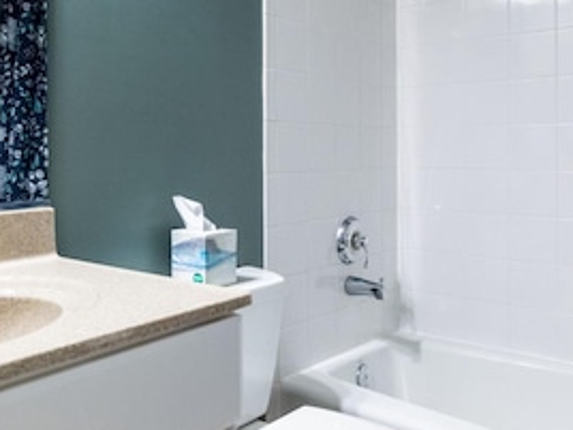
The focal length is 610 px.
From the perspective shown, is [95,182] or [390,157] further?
[390,157]

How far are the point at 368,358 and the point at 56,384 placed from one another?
1.58 metres

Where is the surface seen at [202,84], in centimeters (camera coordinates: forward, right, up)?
(155, -22, 34)

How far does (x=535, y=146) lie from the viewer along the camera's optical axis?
2.09 metres

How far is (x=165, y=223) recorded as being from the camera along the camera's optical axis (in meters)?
1.49

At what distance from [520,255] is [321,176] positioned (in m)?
0.75

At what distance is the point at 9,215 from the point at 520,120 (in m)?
1.66

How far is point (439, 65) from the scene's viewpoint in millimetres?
2239

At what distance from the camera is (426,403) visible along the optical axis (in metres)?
2.28

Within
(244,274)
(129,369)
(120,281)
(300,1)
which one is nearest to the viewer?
(129,369)

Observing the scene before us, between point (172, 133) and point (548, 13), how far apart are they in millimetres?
1352

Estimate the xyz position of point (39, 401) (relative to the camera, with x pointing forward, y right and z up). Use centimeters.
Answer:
(67, -27, -20)

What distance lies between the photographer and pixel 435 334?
2346 millimetres

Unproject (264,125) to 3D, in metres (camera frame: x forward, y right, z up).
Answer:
(1.75, -0.07, 0.27)

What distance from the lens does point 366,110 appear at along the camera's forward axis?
218 cm

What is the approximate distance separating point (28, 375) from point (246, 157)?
110 centimetres

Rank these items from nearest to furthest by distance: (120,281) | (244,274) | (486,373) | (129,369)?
(129,369), (120,281), (244,274), (486,373)

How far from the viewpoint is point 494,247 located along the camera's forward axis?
2.20 meters

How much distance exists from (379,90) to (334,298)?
78 centimetres

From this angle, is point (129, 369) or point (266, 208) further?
point (266, 208)

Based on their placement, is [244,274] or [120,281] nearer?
[120,281]

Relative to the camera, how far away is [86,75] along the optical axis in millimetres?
1280

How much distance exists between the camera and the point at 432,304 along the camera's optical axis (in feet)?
7.71
